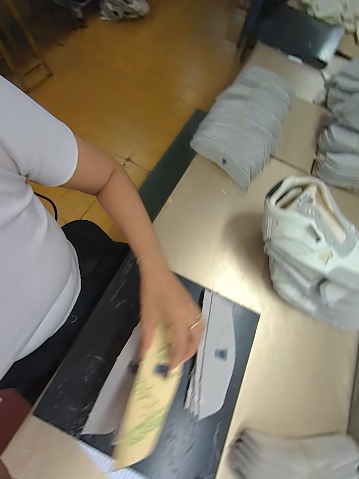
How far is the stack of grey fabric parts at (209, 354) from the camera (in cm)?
34.1
